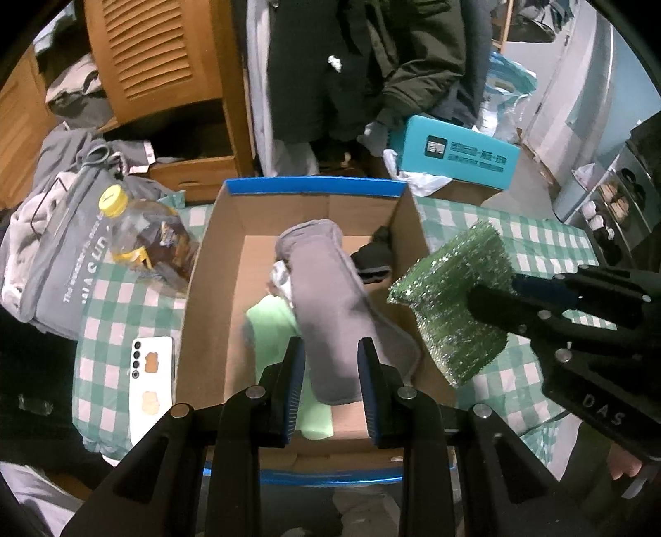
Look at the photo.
### What is the depth value of the yellow-capped bottle at column 140, row 235?
19.8 cm.

### Farther one, the rolled grey cloth at column 326, row 289 or the blue-rimmed box at column 313, row 185?
The blue-rimmed box.

### Which one is more in the foreground, the sponge at column 450, row 297 or the light green cloth at column 272, row 321?
The sponge.

### Please determine how far apart the green checkered tablecloth at column 529, row 243 and the sponge at column 450, row 297 are.
45.0 cm.

### Pixel column 525, row 361 and the teal carton at column 455, row 155: which of them is farther from the lens?
The teal carton at column 455, row 155.

### The green checkered tablecloth at column 529, row 243 is how far from the camera?
40.0 cm.

### Depth estimate for the white phone at column 151, row 371, please.
26.3 cm.

### Please compute the straight-line distance between the light green cloth at column 272, row 321 and the rolled grey cloth at column 326, row 289.
6.8 cm.

